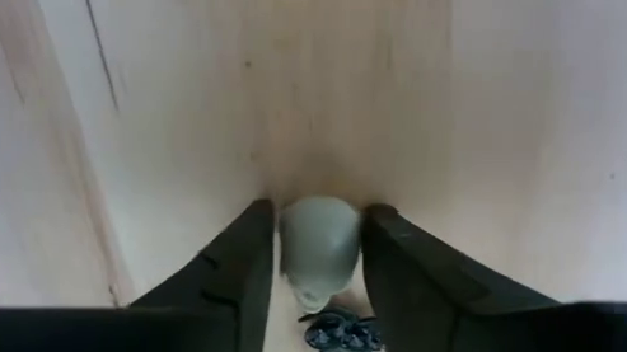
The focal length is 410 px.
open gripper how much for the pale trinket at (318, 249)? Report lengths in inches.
0.7 inches.
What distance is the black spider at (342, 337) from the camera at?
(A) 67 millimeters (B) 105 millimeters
(B) 105 millimeters
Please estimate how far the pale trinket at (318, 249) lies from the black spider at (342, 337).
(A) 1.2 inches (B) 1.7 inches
(A) 1.2 inches
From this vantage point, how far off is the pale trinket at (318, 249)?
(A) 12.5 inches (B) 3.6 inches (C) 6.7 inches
(B) 3.6 inches
